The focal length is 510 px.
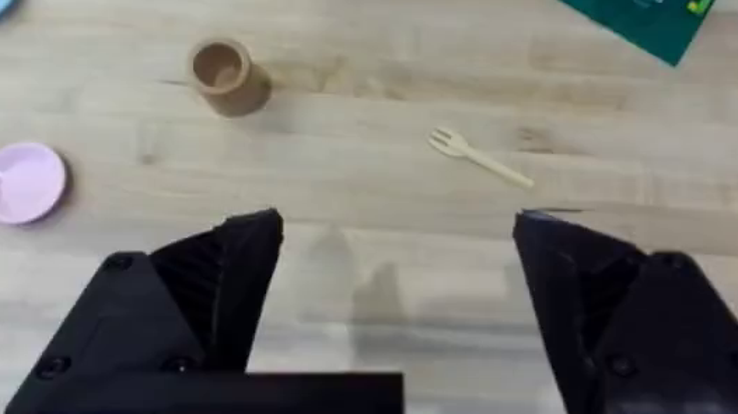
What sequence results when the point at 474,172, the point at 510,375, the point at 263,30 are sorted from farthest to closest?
the point at 263,30
the point at 474,172
the point at 510,375

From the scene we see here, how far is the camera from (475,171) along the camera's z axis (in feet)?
1.644

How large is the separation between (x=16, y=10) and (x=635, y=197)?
66.3cm

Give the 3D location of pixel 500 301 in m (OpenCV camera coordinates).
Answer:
(0.123, 0.088, 0.476)

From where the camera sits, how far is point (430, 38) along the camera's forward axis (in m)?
0.532

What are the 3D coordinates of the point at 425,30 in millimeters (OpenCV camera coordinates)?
(60, -188, 534)

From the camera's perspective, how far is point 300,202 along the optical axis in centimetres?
49.8

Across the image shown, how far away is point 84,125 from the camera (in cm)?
51.8

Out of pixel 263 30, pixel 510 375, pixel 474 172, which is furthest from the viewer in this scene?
pixel 263 30

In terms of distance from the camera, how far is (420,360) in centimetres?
46.8

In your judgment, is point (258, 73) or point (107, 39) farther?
point (107, 39)

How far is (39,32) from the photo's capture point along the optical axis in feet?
1.770

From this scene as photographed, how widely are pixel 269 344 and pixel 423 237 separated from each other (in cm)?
17.2

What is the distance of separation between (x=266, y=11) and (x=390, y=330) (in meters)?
0.352

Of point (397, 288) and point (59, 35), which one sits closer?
point (397, 288)

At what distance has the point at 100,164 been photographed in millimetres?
510

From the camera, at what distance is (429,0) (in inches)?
21.32

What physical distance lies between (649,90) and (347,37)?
1.052 ft

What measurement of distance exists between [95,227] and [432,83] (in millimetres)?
354

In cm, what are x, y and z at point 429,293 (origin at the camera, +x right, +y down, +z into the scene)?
(5.6, 8.0, 47.9)

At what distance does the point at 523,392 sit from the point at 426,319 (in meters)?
0.107

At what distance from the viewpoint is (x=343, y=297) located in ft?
1.574

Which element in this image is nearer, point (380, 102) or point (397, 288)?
point (397, 288)
